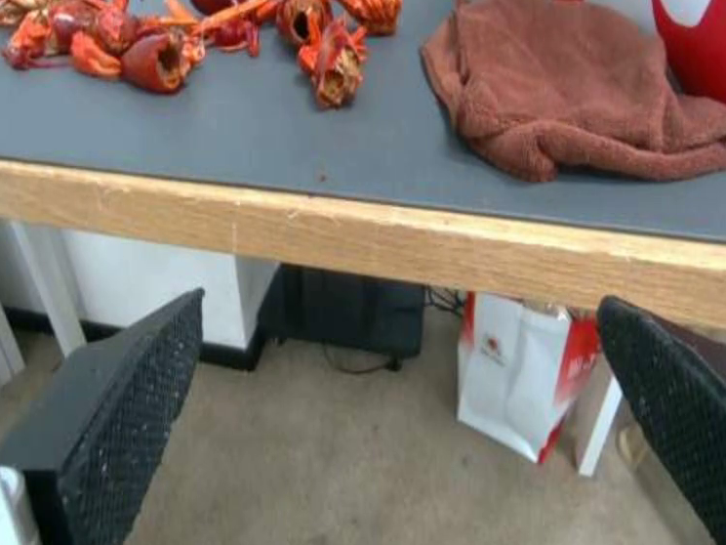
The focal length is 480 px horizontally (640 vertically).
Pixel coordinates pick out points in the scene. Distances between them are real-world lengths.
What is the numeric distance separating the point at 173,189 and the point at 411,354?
42.34 inches

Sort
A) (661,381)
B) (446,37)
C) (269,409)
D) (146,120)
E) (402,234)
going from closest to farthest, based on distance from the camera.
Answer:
(661,381)
(402,234)
(146,120)
(446,37)
(269,409)

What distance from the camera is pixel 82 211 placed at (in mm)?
229

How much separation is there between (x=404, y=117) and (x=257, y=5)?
196 millimetres

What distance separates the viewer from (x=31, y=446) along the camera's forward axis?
0.069m

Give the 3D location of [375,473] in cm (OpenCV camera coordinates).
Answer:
(2.7, 34.6, 108.5)

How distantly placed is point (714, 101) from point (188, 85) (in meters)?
0.295

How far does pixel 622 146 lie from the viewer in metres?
0.216

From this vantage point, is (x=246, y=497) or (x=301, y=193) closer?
(x=301, y=193)

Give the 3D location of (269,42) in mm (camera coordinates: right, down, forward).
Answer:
(-74, -135, 375)

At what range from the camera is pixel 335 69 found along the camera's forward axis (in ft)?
0.876

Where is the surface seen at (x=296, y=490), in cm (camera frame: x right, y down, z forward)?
(-15.1, 36.8, 105.5)

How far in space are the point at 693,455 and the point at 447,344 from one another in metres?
1.277

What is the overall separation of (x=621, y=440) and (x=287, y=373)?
840 mm

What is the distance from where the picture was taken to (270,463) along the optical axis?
3.604ft

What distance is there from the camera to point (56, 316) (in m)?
1.180

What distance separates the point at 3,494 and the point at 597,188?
0.225 meters

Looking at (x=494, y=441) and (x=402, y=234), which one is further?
(x=494, y=441)

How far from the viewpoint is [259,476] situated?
1.080 meters

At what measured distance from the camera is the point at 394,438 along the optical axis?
3.761ft

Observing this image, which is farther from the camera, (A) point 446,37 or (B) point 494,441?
(B) point 494,441

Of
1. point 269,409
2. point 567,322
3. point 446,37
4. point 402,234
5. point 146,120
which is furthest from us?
point 269,409

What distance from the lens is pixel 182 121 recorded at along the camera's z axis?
0.870ft
